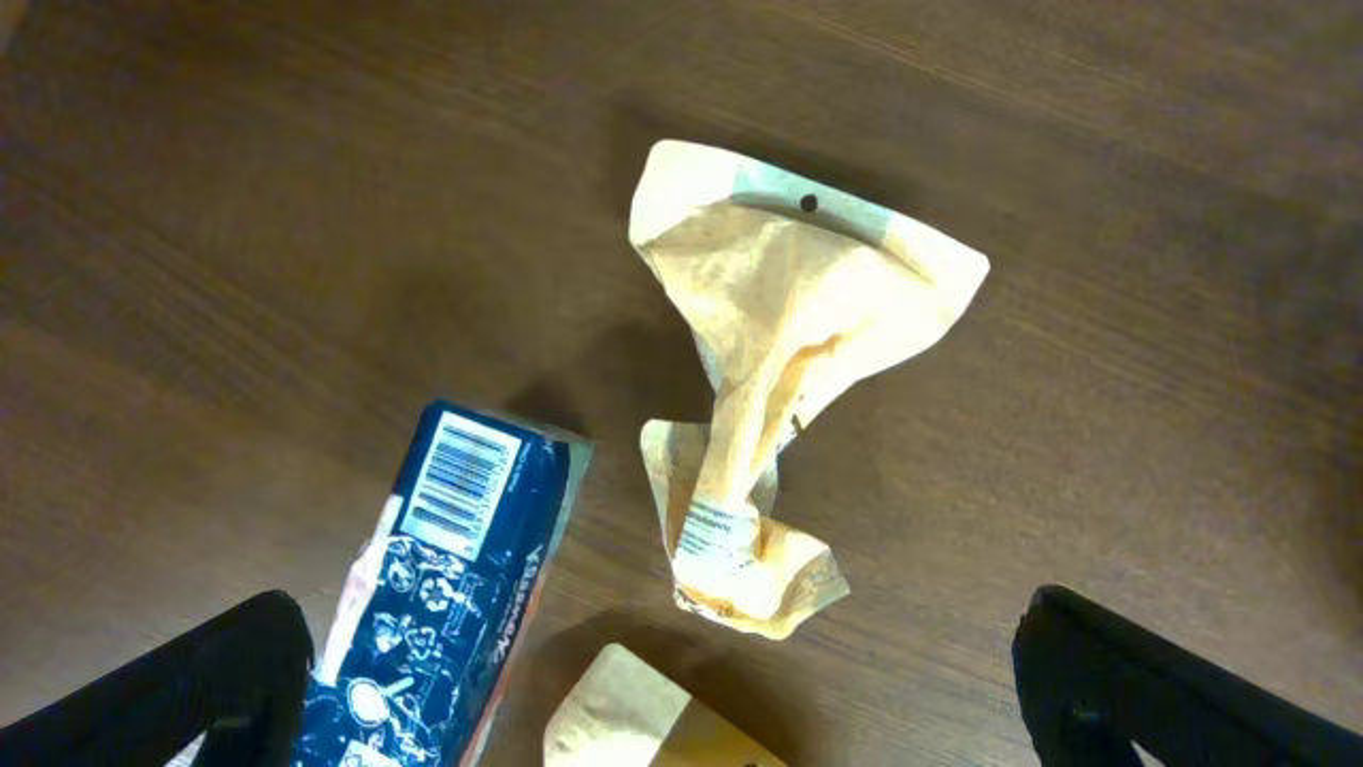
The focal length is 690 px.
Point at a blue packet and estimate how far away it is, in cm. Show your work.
Location: (448, 572)
Endpoints: (353, 570), (518, 632)
Apparent size = sqrt((518 - 353)^2 + (632 - 570)^2) = 176 px
Actual size ≈ 6.4 cm
Distance from the camera = focal length * actual size / apparent size = 690 * 6.4 / 176 = 25.1 cm
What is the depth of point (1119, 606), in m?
0.299
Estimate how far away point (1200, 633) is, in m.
0.296
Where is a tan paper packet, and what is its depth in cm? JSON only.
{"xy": [816, 286], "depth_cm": 26.9}
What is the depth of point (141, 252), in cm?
33.9
